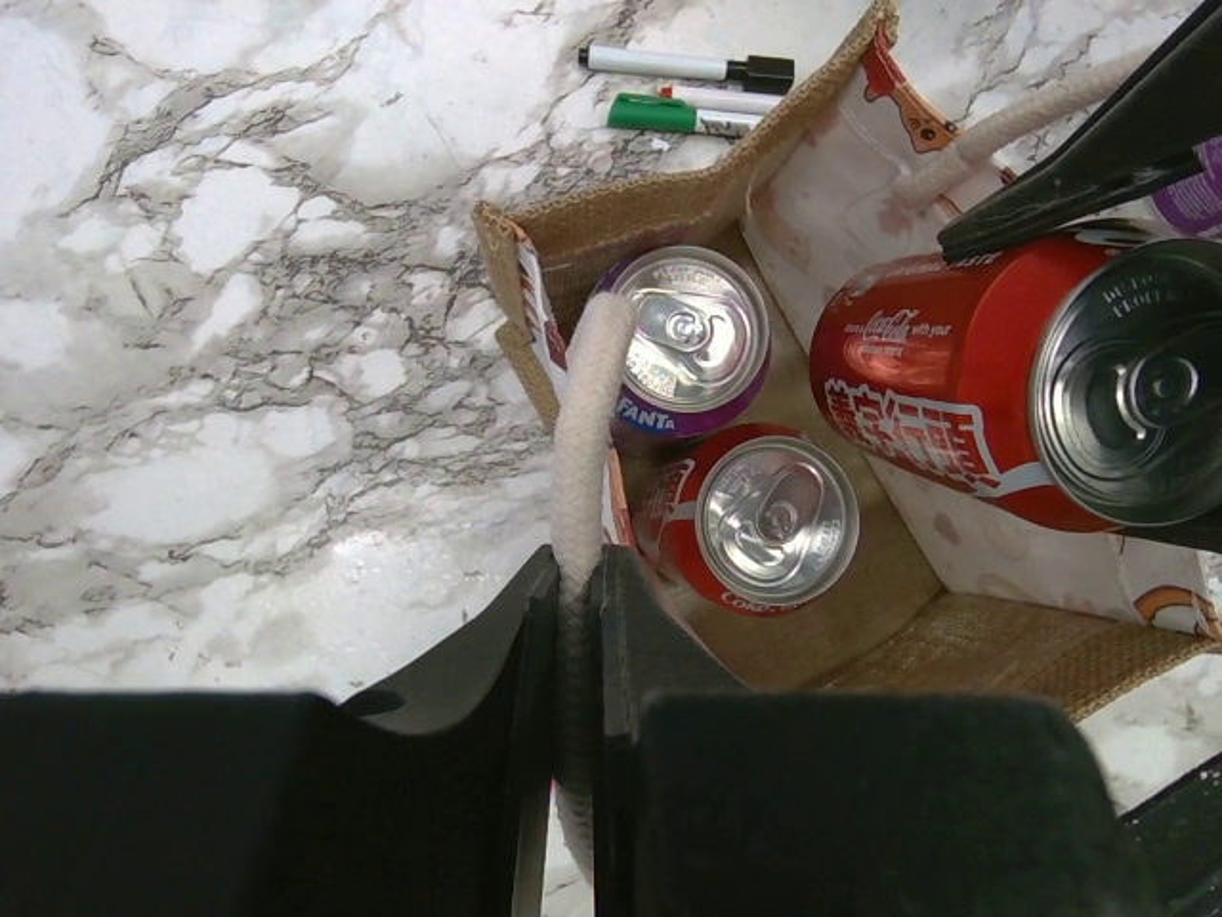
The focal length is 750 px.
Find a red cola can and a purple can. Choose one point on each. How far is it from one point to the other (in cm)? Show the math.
Red cola can: at (1037, 377), depth ≈ 14.2 cm
Purple can: at (701, 342), depth ≈ 23.9 cm
Gap across the image ≈ 5.8 cm
Depth gap = 23.9 - 14.2 = 9.7 cm
Straight-line distance = √(gap across the image² + depth gap²) = √(5.8² + 9.7²) = 11.3 cm
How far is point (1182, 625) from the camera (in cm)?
21.7
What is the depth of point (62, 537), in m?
0.322
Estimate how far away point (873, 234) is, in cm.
26.9
